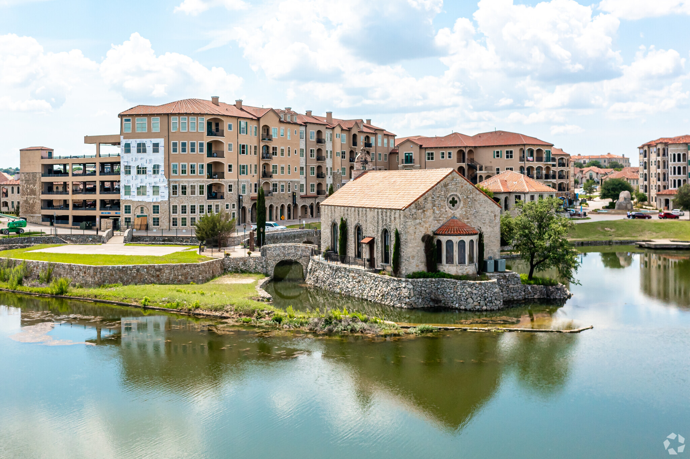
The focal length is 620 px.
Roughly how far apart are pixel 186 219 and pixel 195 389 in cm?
4612

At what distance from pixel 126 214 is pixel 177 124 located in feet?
39.7

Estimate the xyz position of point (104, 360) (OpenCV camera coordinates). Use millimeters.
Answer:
(-11984, 6551, 30859)

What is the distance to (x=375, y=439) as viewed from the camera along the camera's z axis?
2217cm

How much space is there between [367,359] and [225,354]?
7.24 meters

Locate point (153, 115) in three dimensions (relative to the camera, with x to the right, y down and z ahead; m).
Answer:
(-21.63, -12.92, 69.81)

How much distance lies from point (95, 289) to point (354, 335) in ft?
71.7

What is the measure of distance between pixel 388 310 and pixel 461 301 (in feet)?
15.2

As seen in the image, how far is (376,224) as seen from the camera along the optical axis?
4409 centimetres

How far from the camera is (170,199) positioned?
70.2m

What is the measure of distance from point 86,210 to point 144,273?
35.4m

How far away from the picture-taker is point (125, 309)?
41406mm

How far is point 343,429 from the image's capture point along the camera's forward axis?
907 inches

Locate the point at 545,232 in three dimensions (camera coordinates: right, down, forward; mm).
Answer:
(14220, 179, 43812)

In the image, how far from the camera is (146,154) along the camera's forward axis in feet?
231

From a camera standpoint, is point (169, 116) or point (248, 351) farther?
point (169, 116)

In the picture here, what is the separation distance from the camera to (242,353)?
31312mm

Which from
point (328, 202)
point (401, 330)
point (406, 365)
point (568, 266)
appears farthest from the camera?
point (328, 202)

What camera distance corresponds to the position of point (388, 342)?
32.7 m

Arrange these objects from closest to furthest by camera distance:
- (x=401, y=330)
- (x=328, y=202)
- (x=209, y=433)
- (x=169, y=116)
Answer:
(x=209, y=433), (x=401, y=330), (x=328, y=202), (x=169, y=116)

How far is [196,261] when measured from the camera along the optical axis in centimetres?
4841

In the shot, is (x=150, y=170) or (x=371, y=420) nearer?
(x=371, y=420)

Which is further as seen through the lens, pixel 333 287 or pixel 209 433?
pixel 333 287
